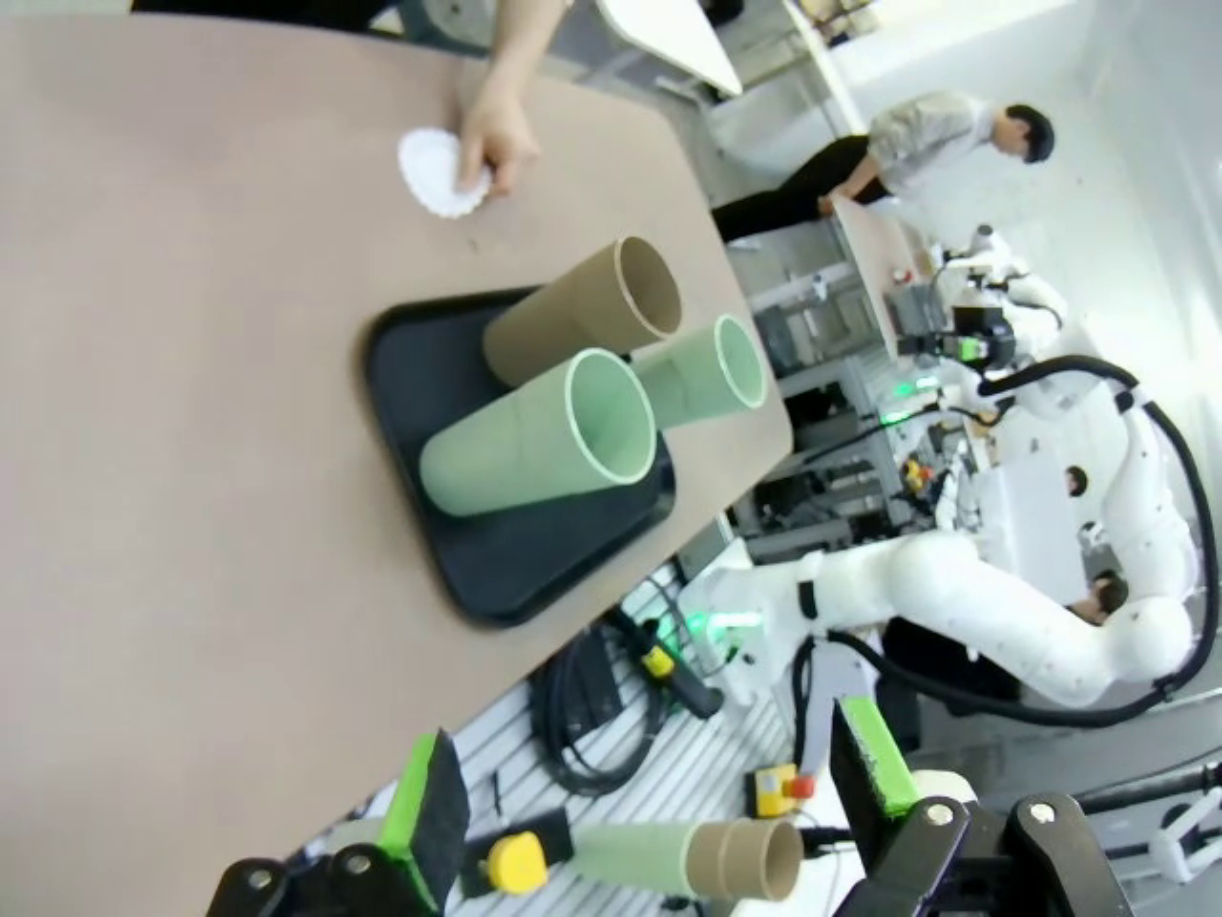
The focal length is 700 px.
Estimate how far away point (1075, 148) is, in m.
3.167
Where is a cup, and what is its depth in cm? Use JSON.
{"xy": [617, 304], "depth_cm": 49.8}
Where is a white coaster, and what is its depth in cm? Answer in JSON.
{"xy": [426, 151], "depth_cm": 58.4}
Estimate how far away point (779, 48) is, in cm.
329.3
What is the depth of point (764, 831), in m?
0.581
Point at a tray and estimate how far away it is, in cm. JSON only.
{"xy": [506, 562], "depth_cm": 54.8}
